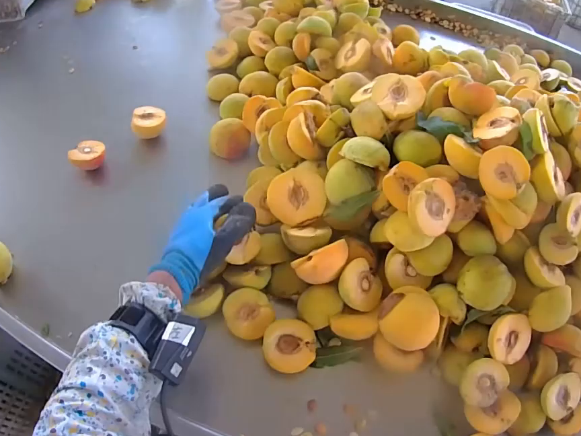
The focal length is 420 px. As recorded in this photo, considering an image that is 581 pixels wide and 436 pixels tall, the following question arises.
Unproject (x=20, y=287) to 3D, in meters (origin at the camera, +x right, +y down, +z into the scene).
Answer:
(-0.409, 0.115, 0.528)

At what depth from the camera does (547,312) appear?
0.426 m

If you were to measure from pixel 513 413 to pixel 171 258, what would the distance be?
447 mm

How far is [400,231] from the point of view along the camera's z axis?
462mm

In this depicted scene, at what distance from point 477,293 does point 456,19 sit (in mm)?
825

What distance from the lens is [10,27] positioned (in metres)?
0.889

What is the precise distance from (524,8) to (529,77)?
4.262 feet

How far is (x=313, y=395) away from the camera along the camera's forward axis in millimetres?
464

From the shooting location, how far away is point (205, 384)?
1.559ft

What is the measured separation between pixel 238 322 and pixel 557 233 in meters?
0.412

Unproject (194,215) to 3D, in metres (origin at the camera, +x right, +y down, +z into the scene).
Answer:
(-0.116, -0.002, 0.493)

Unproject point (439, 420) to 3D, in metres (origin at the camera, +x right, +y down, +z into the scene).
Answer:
(0.179, 0.254, 0.444)

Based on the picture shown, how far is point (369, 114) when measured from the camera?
51.1 cm

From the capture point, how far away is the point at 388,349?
453 mm

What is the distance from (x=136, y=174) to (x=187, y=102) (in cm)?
17.0

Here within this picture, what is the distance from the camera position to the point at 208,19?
38.73 inches

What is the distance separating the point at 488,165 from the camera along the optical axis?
1.380 ft

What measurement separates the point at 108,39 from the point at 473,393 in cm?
100.5
